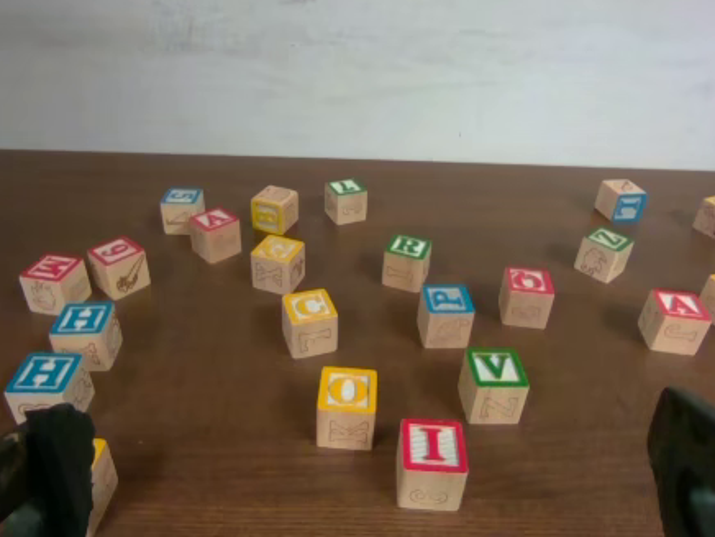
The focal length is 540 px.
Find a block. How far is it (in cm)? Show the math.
Position in the image: (432, 447)
Edge pixels: (397, 464), (468, 464)
Span in pixels = 468 − 397 = 71 px
Actual span ≈ 3.3 cm
Depth = focal length × actual span / span in pixels = 540 × 3.3 / 71 = 25.1 cm
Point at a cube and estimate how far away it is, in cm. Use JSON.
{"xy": [53, 281], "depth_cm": 36.1}
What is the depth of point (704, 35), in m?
0.560
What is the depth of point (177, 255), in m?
0.443
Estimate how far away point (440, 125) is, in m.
0.606
